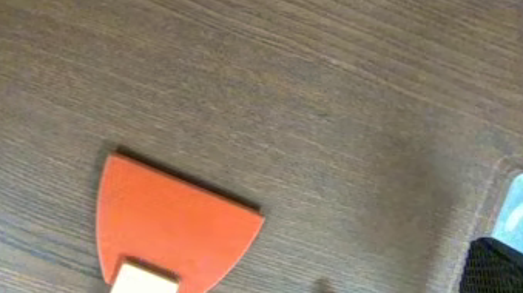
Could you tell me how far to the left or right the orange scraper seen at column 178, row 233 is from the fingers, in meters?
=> In the left-right direction, the orange scraper seen at column 178, row 233 is displaced from the claw by 0.030 meters left.
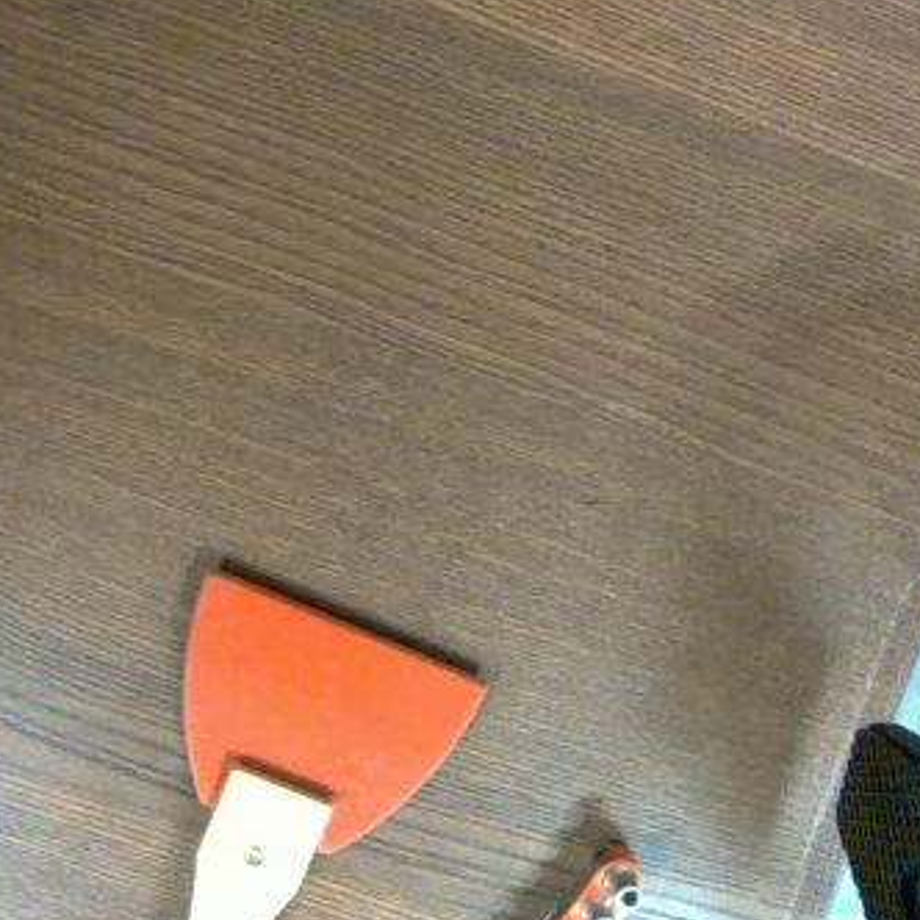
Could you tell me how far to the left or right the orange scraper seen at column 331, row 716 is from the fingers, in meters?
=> In the left-right direction, the orange scraper seen at column 331, row 716 is displaced from the claw by 0.030 meters left.
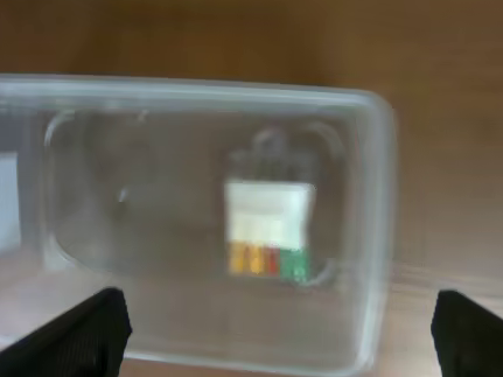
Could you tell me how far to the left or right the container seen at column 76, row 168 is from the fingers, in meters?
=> In the left-right direction, the container seen at column 76, row 168 is displaced from the claw by 0.192 meters left.
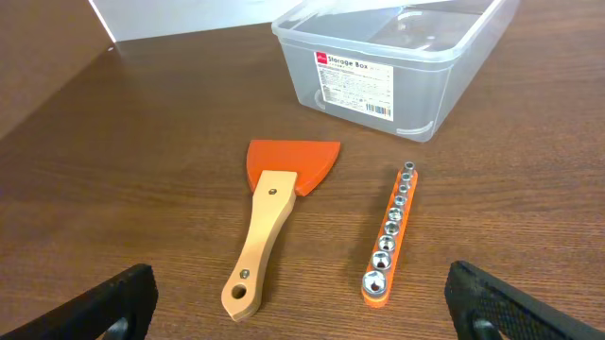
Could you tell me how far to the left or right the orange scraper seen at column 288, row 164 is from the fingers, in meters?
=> In the left-right direction, the orange scraper seen at column 288, row 164 is displaced from the claw by 0.014 meters left.
